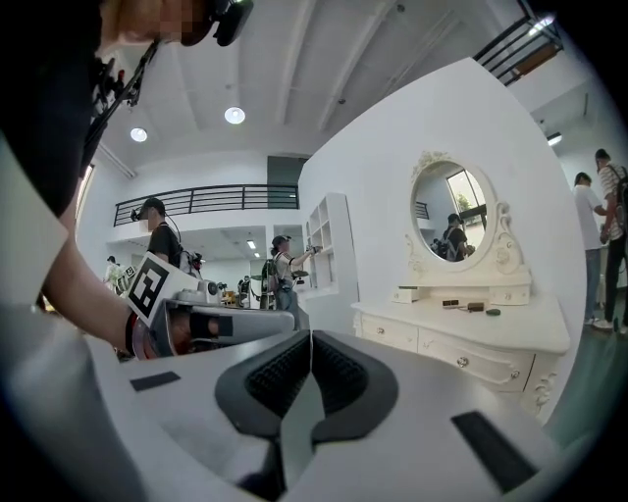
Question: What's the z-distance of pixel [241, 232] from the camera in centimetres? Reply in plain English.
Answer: 329 centimetres.

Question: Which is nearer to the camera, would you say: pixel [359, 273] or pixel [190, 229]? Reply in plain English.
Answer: pixel [359, 273]

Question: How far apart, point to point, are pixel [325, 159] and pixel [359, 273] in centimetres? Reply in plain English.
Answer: Approximately 155 centimetres.

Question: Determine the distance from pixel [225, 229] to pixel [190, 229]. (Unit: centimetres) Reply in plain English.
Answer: 85 centimetres

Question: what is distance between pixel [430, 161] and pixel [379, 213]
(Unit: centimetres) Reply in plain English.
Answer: Looks like 53 centimetres.

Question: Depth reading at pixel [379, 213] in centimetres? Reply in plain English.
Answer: Pixel [379, 213] sits about 103 centimetres away.

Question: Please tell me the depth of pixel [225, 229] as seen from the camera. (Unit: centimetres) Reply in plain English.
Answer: Depth: 307 centimetres.

